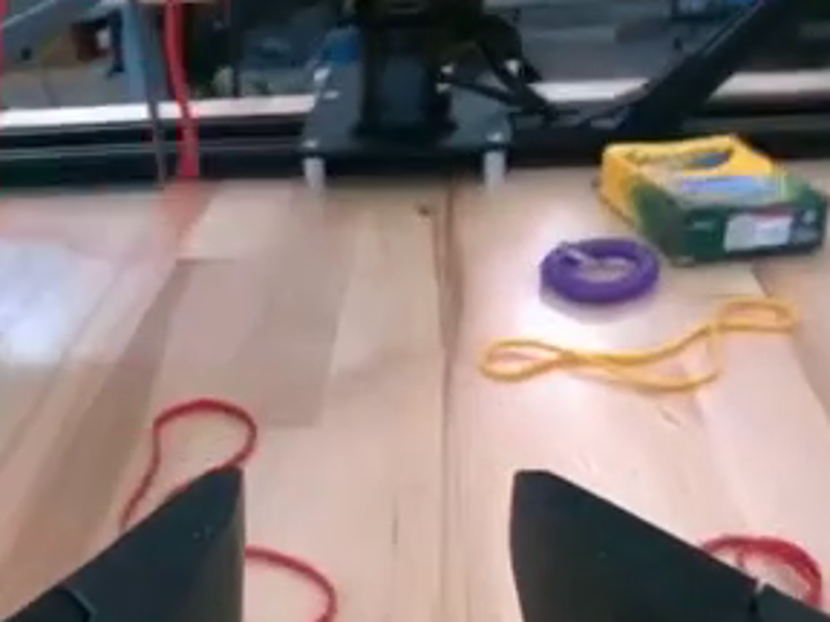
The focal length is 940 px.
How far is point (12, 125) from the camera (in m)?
0.670
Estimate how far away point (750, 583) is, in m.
0.075
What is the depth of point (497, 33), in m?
0.582
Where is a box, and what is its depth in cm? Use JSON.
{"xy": [716, 205], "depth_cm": 42.4}
